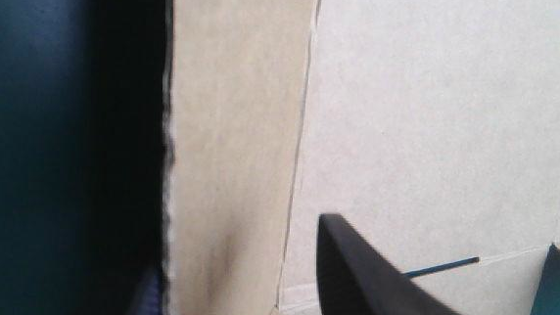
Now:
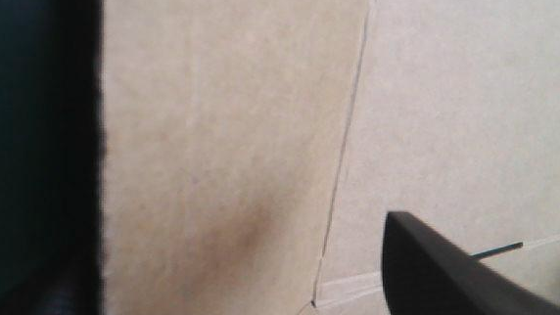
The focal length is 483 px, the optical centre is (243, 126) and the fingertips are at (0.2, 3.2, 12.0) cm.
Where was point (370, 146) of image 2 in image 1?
[322, 157]
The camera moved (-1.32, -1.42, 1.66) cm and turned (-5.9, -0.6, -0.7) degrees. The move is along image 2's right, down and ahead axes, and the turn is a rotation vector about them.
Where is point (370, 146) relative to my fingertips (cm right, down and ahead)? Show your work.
Same point in image 1: (322, 157)
Lens distortion: small
Corrected for the turn = (322, 157) rotated by (5.9, 0.6, 0.7) degrees = (327, 108)
Parallax in x = 327 − 370 = -43 px
Pixels from centre = 327 − 243 = 84 px
Depth = (focal length × move right − pixels from centre × move ahead) / parallax = (483 × (-1.32) − 84 × 1.66) / (-43) = (-637.56 − 139.44) / (-43) = -777 / (-43) = 18.1 cm
Right of the camera = (x − centre x) × depth / focal length = (370 − 243) × 18.1 / 483 = 4.8 cm
Down from the camera = (y − centre y) × depth / focal length = (146 − 126) × 18.1 / 483 = 0.7 cm
Offset = (right, down, depth) − fingertips = (4.8, 0.7, 18.1) − (0.2, 3.2, 12.0) = (4.6, -2.5, 6.1) cm
Between the fingers? no
